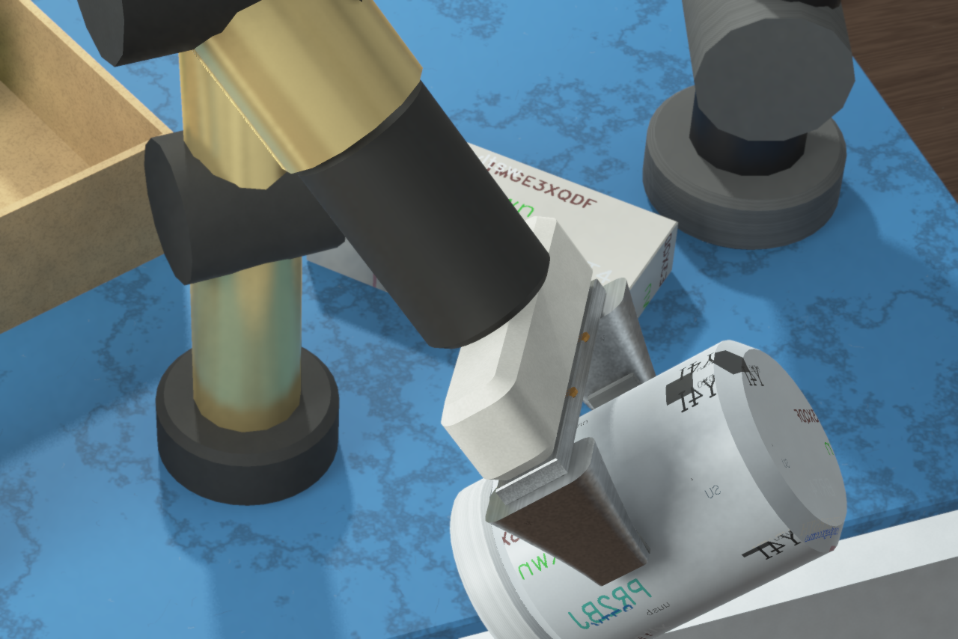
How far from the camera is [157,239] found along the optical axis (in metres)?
1.44

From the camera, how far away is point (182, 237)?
3.994 feet

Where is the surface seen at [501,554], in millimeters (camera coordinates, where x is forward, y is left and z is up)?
(866, -7, -72)

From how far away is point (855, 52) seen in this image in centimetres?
287.2

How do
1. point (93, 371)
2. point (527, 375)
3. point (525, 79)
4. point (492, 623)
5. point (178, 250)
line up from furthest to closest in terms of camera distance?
point (525, 79) > point (93, 371) > point (178, 250) > point (492, 623) > point (527, 375)

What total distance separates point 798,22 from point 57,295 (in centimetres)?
38.9

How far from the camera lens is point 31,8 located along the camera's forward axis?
1463 mm

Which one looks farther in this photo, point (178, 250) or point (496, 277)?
point (178, 250)

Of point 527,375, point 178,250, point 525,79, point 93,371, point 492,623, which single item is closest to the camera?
point 527,375

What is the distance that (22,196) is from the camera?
1.47 m

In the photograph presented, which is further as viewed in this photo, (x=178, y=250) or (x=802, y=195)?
(x=802, y=195)

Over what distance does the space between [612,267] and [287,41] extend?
2.048 ft

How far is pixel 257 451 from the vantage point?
130.4 cm

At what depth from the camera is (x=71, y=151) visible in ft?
4.90

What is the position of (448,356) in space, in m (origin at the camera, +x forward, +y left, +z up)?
(1.404, 0.015, -0.018)

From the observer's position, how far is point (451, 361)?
4.597ft

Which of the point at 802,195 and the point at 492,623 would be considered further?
the point at 802,195

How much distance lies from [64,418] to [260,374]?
0.12 meters

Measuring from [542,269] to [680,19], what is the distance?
0.79m

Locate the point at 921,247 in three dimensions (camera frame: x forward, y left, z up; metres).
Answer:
(1.477, -0.230, 0.038)

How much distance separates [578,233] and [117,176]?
0.757ft

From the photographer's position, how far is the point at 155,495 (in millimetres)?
1329

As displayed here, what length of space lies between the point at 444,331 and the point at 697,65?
1.915 ft
